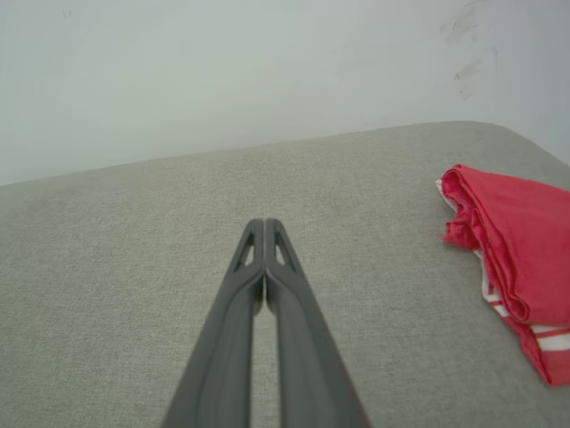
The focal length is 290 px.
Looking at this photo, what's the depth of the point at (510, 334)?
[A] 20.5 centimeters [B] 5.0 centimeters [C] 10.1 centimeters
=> [A]
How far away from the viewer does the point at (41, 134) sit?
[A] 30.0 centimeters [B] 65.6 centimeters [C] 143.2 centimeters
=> [B]
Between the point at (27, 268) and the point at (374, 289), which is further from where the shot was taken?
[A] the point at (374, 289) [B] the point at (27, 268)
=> [B]
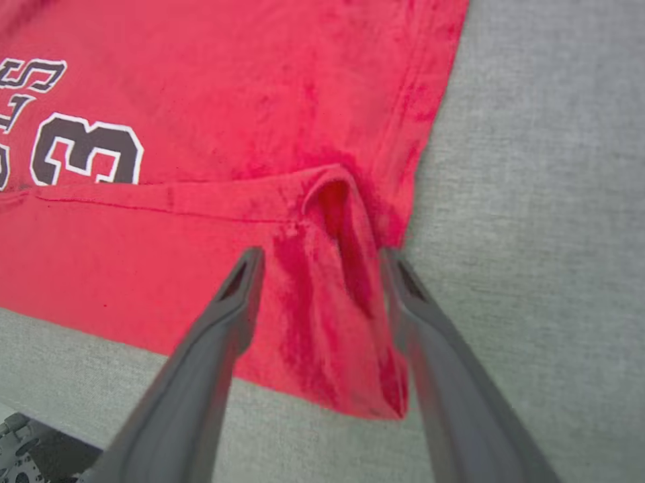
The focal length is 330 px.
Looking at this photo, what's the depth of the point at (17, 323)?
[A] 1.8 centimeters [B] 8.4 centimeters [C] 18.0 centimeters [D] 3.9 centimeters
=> [C]
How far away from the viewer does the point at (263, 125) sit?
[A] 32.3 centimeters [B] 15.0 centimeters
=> [B]
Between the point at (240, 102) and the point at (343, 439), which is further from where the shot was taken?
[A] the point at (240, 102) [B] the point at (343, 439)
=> [A]
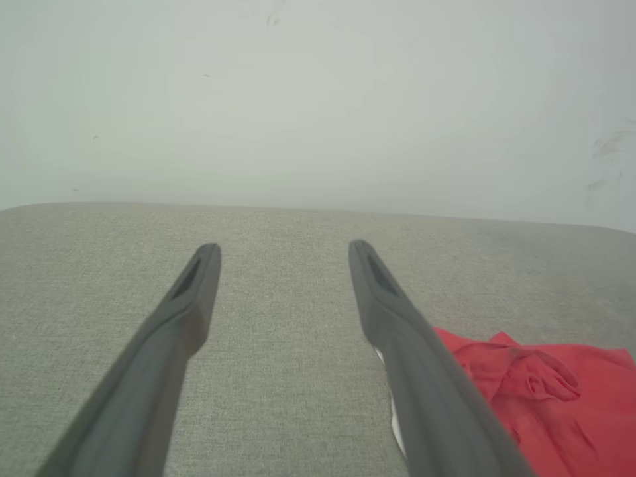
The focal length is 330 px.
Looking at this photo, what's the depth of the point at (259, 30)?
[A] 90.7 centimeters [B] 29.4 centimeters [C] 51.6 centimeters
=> [C]
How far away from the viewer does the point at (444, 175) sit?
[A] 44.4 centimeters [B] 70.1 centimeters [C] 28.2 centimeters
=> [B]
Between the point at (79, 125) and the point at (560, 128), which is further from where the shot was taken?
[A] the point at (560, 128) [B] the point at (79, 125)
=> [A]
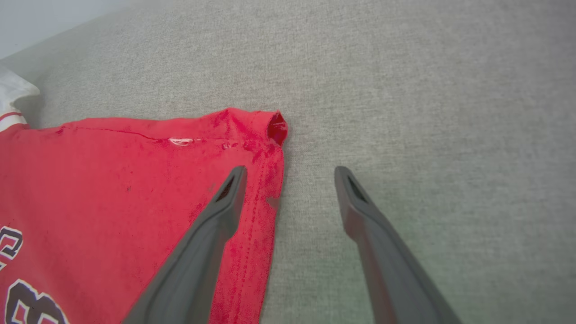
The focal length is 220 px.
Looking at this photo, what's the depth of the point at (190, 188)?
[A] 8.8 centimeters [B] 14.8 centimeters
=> [B]
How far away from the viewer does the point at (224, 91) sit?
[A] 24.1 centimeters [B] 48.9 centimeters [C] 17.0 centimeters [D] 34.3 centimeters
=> [C]
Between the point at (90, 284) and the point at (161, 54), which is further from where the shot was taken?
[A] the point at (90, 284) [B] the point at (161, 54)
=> [B]
